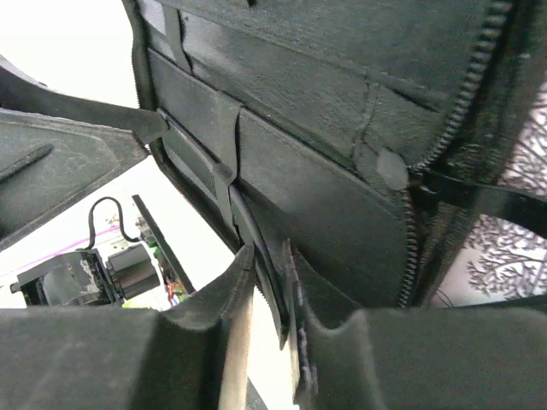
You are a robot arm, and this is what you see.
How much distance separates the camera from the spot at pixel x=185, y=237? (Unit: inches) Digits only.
12.5
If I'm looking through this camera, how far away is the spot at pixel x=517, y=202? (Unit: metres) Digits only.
0.068
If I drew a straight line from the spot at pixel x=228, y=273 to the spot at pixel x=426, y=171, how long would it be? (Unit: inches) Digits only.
2.5
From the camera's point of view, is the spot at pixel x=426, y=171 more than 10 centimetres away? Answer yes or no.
no
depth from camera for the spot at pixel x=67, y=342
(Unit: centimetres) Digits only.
3.2
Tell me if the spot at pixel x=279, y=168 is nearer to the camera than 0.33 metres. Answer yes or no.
yes
